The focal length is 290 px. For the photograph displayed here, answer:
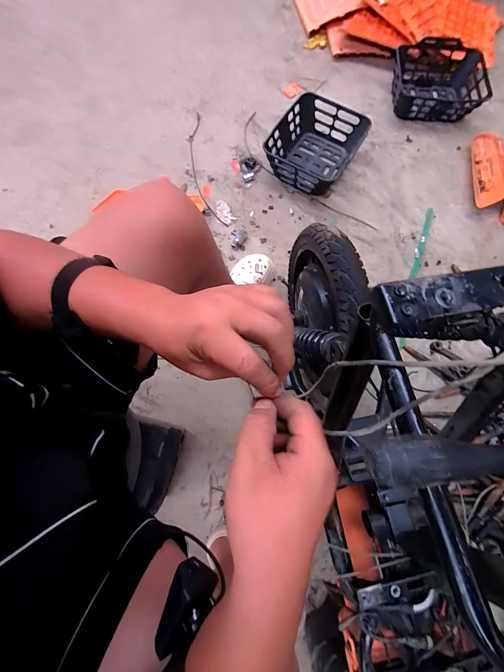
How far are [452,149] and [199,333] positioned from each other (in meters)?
1.477

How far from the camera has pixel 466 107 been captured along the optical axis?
1.113 m

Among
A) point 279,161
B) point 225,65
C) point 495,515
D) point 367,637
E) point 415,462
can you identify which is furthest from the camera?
point 225,65

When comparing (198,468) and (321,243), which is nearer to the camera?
(321,243)

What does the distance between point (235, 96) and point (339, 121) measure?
18.61 inches

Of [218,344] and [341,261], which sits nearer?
[218,344]

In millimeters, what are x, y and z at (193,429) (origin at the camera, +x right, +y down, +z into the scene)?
(-165, 267, 814)

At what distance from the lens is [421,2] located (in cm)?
126.3

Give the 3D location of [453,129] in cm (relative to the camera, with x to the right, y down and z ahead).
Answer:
(83.4, -85.5, 120.0)

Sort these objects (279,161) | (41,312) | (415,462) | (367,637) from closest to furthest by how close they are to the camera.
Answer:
(415,462)
(41,312)
(367,637)
(279,161)

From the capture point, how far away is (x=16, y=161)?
1.109 metres

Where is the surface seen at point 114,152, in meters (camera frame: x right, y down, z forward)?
(-0.528, -0.705, 1.124)

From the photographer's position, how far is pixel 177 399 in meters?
0.871

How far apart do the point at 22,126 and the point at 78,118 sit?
0.692 ft

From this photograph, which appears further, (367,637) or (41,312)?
(367,637)

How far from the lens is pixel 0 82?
119.7 centimetres

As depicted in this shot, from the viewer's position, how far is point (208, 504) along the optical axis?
2.499 feet

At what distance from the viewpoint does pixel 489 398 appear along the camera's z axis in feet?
1.219

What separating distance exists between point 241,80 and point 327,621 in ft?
6.112

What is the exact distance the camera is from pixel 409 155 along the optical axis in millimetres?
1150

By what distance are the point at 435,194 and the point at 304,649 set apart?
148.8 centimetres

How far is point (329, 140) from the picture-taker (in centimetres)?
114.1

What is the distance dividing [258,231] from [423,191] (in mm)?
659
